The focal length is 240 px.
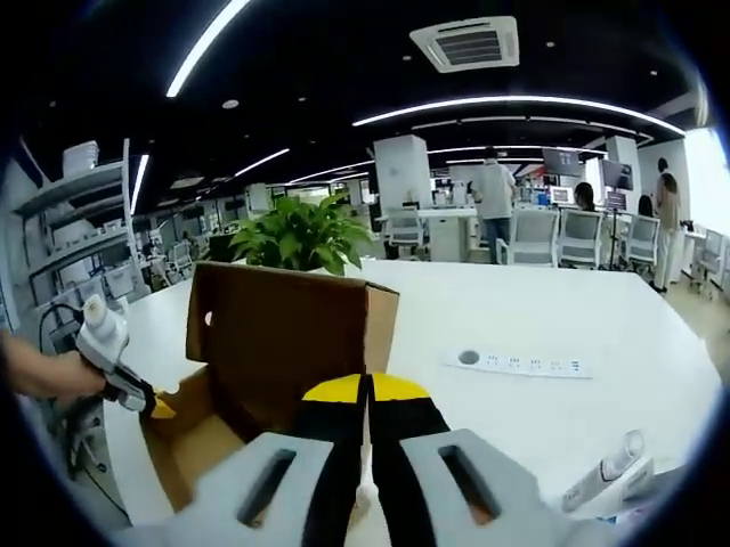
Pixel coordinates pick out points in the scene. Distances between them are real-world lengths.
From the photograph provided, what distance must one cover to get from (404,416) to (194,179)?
22.150 feet

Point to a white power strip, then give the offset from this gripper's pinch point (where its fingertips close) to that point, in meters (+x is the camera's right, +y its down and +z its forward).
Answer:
(519, 364), offset (0.257, 0.111, 0.207)

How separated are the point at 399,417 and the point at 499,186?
267.7 centimetres

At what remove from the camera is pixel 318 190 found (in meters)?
5.212

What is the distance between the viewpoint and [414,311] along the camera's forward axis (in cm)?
59.6

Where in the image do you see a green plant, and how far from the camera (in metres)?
(299, 237), 0.576 metres

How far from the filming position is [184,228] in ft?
16.168

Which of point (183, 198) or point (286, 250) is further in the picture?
point (183, 198)

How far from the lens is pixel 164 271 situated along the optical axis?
392.6 centimetres

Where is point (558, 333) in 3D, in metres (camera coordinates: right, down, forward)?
(0.406, 0.136, 0.374)

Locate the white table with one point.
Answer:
(593, 319)

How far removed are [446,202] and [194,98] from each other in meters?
5.269

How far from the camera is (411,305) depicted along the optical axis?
2.068ft

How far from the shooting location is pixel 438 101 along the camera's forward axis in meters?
2.960

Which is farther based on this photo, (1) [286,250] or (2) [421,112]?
(2) [421,112]

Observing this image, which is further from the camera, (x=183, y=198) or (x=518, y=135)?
(x=183, y=198)

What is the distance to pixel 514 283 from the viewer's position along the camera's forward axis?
0.659 m

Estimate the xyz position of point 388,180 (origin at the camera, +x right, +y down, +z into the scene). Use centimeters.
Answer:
(52.2, -207.7, 535.3)

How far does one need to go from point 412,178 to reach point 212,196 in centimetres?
527.0

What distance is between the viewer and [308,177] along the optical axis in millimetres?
5371
